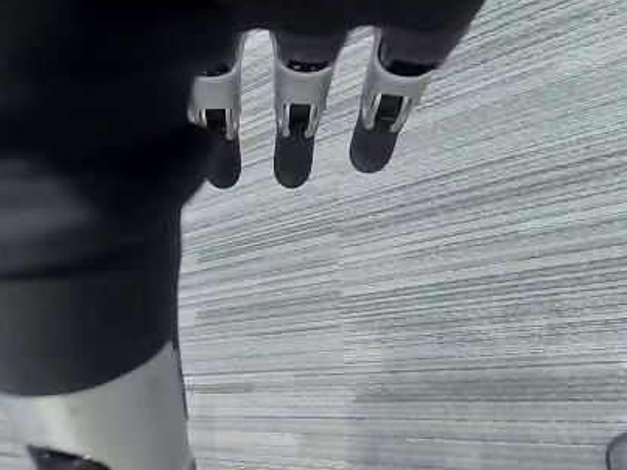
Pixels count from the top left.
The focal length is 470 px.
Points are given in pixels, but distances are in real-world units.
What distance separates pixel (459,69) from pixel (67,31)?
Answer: 734 millimeters
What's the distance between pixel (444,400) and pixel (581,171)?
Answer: 303 millimeters
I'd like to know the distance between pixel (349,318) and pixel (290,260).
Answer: 137 millimeters
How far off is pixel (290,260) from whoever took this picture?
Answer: 750 millimeters
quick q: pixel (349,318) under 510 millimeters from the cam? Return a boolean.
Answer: False
